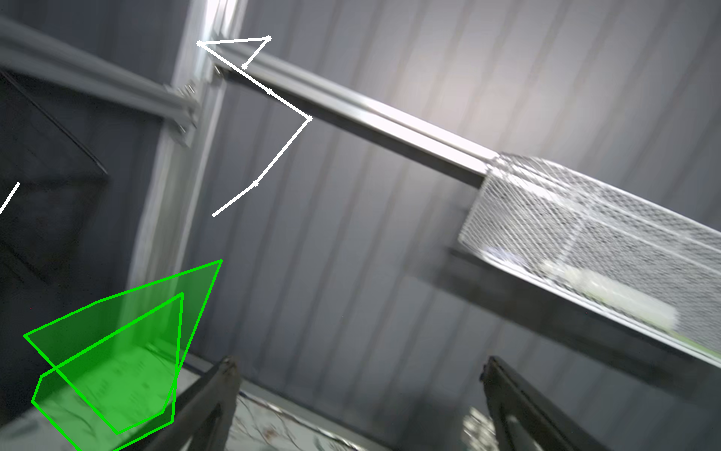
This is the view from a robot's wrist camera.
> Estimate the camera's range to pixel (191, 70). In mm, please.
350
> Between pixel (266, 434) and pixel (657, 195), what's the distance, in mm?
629
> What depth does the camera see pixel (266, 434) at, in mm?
369
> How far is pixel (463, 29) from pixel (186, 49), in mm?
372
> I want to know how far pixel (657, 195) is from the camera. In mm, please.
340
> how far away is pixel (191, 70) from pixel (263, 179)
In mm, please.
164
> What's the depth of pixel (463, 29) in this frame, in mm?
336
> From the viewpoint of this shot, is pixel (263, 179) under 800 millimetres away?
Yes.
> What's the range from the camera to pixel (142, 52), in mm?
301
